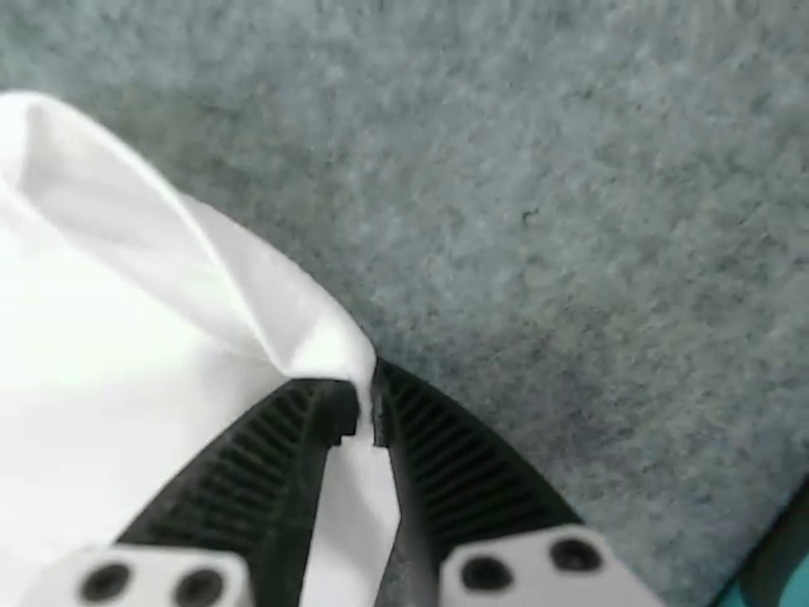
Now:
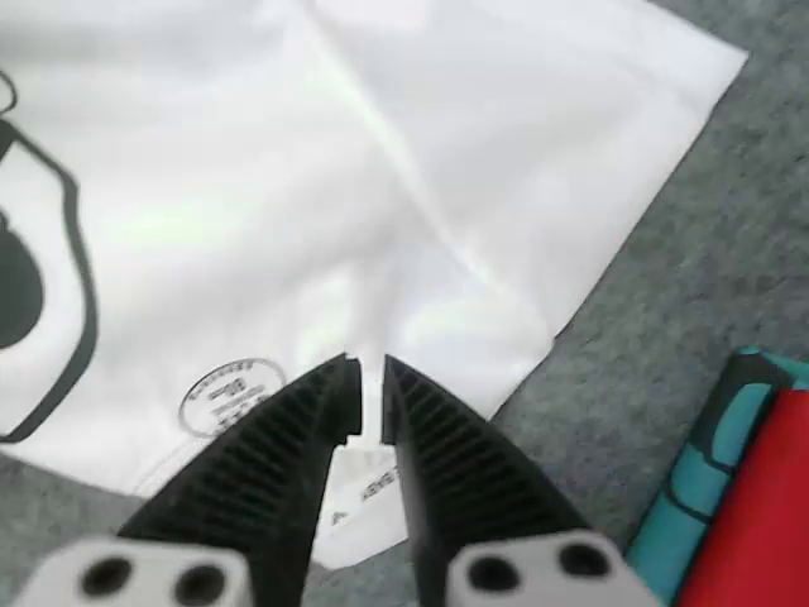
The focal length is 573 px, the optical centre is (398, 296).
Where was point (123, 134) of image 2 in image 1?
out of view
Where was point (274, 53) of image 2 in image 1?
out of view
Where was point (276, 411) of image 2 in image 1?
on the gripper
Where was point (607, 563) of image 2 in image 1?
on the gripper
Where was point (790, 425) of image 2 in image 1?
out of view
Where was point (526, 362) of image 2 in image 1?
hidden
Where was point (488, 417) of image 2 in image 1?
hidden
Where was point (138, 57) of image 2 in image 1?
out of view
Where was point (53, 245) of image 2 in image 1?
out of view
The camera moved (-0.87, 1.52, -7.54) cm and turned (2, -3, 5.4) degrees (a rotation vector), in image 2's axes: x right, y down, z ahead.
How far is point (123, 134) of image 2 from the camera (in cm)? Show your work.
Match in image 1: out of view, so can't triangulate
Depth by eye ≈ 17.5 cm
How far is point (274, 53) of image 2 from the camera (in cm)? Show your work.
Match in image 1: out of view, so can't triangulate
Depth by eye ≈ 17.0 cm
